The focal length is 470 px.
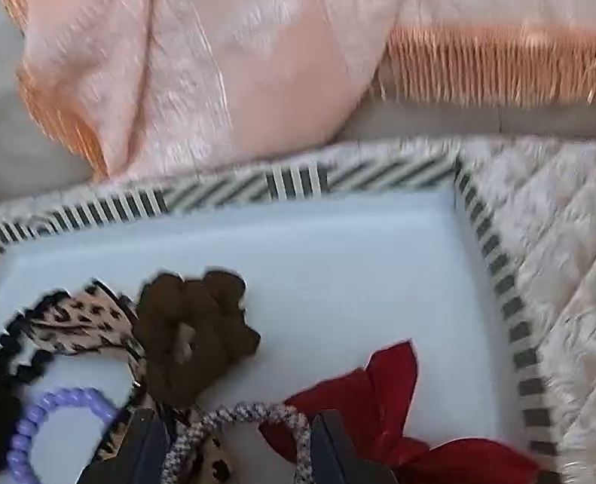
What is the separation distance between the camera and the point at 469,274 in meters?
0.225

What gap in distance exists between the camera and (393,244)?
9.95 inches

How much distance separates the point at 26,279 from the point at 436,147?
12.50 inches

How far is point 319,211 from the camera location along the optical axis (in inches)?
10.84

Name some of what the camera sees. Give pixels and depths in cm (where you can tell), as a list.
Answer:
- purple bead bracelet (53, 440)
- striped-rim tray (518, 359): 15.8 cm

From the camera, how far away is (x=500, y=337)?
179 millimetres

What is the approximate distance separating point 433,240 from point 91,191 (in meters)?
0.324

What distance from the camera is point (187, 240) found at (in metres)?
0.289

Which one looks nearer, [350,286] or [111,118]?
[350,286]

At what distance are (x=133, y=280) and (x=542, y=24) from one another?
0.322 metres

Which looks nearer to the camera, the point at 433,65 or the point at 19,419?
the point at 19,419

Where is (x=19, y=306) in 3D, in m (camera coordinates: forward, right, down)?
(0.273, -0.187, 0.040)

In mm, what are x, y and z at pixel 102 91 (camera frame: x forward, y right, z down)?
(359, -161, -134)

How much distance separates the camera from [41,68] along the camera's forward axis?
1.082 ft

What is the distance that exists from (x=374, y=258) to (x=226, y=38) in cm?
20.0

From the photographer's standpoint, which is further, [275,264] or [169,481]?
[275,264]

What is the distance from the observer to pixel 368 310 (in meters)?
0.220

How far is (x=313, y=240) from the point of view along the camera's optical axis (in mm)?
266
